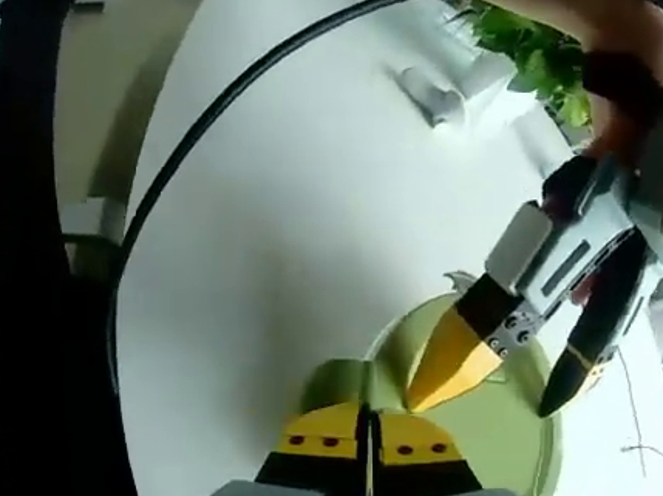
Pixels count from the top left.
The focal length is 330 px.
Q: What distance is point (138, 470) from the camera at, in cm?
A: 13.4 cm
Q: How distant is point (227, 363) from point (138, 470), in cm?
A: 9.6 cm
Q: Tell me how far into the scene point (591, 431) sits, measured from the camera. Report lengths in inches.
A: 12.5 in
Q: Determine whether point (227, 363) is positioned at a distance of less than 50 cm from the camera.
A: Yes
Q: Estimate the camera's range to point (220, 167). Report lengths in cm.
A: 26.2 cm
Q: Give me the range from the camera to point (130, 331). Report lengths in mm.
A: 174 mm
